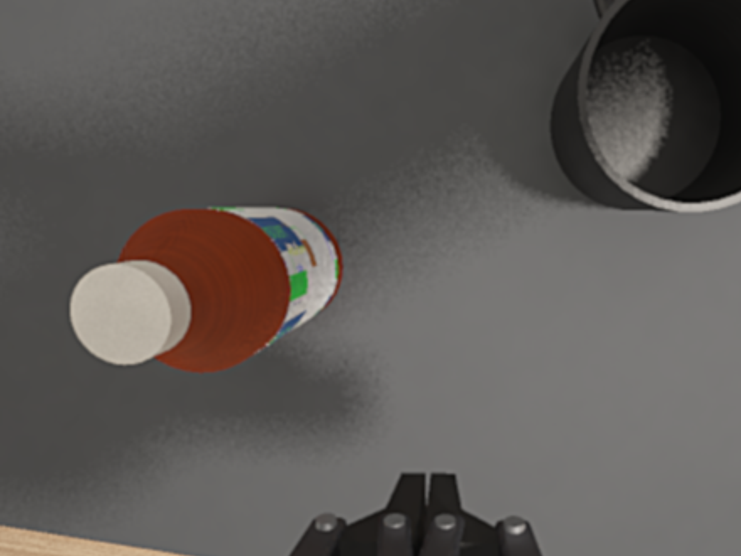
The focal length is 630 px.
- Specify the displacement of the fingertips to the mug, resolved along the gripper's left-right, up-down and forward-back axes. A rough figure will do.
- right: 120 mm, up: 129 mm and forward: 197 mm
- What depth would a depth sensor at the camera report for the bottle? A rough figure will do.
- 211 mm
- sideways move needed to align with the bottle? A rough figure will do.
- left: 76 mm
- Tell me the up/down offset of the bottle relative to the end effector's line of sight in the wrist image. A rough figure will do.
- up: 50 mm
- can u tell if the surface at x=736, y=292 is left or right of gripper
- right
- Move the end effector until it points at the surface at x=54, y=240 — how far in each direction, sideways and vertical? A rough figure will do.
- left: 220 mm and up: 48 mm
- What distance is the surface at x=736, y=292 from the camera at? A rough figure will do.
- 349 mm
